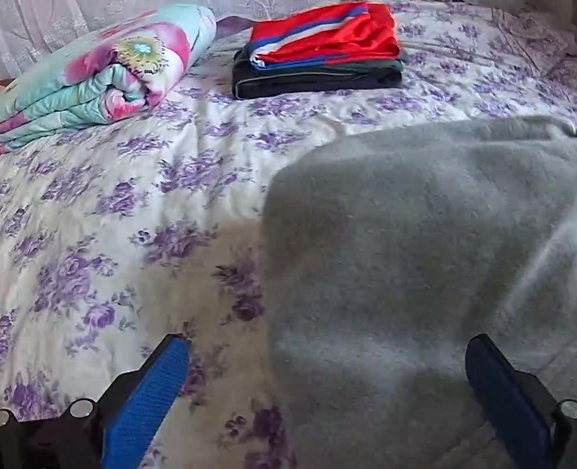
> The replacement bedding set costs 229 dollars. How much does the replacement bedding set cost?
229 dollars.
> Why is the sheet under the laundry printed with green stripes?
The sheet isn't striped green; it has purple flowers on a pale background.
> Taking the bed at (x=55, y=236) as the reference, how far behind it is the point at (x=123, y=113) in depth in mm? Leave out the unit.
170
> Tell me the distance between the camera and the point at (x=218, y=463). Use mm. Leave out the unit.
130
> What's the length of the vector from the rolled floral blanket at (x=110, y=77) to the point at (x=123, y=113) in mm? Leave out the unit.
61
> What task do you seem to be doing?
Folding clothes on a bed.
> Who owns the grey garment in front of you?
Can't tell from the photo.
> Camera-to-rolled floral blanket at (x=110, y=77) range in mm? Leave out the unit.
394
